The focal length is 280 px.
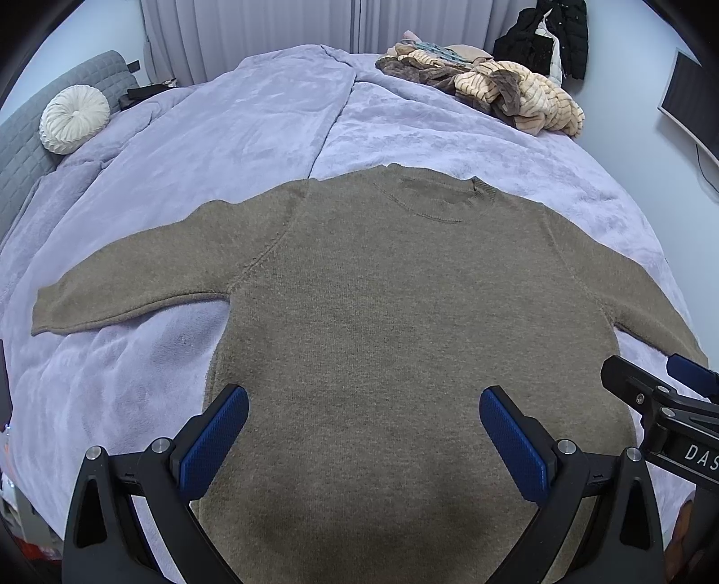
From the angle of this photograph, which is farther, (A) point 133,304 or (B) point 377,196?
(B) point 377,196

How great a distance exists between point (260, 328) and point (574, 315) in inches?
12.61

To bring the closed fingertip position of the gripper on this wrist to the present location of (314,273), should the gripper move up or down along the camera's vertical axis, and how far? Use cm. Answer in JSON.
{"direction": "up", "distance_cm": 6.5}

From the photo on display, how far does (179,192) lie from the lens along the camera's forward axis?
1.042 ft

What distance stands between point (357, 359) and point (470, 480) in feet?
0.427

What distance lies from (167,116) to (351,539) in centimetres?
97.4

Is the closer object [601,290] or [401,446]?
[401,446]

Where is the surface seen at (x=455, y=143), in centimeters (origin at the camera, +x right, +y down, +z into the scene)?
(15.6, -27.3, 38.8)

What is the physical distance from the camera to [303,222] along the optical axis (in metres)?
0.285

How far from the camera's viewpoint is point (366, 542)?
14.1 cm

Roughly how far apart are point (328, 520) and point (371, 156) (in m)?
0.436

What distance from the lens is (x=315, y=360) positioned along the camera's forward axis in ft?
0.706

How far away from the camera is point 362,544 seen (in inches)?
5.50

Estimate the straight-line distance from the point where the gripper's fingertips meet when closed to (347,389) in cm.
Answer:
7.9

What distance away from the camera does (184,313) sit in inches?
8.92

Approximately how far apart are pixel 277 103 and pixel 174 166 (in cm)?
29.3

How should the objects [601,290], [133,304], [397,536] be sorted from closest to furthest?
[397,536] → [133,304] → [601,290]

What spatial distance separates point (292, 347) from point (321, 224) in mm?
137

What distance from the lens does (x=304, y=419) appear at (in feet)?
0.626

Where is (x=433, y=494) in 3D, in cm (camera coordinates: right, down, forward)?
(5.0, 13.3, 15.9)

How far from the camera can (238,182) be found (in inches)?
13.33

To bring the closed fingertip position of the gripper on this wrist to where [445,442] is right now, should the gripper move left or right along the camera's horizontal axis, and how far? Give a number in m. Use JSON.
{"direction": "right", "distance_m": 0.061}

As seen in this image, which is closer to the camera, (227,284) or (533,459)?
(533,459)

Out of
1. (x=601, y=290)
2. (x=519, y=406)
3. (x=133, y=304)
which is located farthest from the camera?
(x=601, y=290)

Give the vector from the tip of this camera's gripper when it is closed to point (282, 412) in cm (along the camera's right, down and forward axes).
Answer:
(-5.9, 4.4, 6.1)

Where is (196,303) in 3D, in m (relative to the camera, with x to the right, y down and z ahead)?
(-0.160, -0.003, 0.234)

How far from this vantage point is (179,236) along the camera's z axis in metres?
0.271
